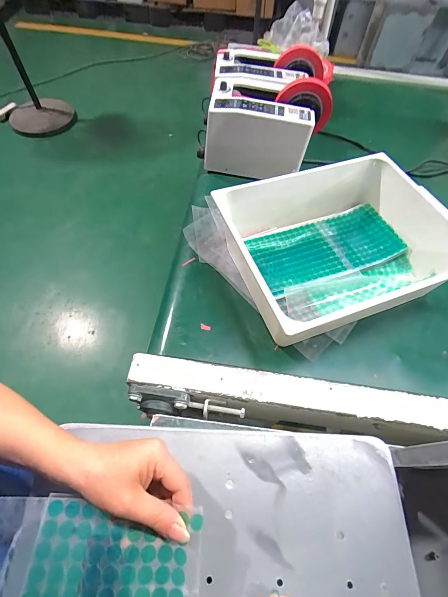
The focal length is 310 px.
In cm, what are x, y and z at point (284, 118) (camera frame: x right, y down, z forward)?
(12.0, -35.5, 61.5)

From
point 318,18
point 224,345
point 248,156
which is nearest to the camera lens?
point 224,345

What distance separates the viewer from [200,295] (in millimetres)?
561

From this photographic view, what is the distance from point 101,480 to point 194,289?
36.7cm

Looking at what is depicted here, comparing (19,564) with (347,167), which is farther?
(347,167)

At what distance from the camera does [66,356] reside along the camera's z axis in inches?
50.99

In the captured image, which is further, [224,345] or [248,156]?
[248,156]

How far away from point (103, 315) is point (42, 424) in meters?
1.206

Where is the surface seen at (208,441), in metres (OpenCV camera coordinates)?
(-0.015, 0.145, 0.316)

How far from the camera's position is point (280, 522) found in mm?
286

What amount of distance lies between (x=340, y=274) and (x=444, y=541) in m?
0.396

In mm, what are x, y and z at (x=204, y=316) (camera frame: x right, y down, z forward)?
(-33, 31, 535)

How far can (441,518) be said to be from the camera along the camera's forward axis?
1.332ft

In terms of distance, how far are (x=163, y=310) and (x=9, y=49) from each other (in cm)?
245.8

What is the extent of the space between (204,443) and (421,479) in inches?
12.76

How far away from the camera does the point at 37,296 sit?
4.798 feet

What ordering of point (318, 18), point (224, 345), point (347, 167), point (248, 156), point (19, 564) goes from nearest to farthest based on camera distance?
point (19, 564)
point (224, 345)
point (347, 167)
point (248, 156)
point (318, 18)

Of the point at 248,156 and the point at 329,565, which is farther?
the point at 248,156

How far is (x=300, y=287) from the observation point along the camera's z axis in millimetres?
550

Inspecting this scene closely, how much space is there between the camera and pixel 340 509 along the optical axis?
0.960 ft

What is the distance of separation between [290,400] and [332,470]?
6.10 inches

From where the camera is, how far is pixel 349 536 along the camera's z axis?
0.927ft

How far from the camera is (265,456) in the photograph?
309 mm
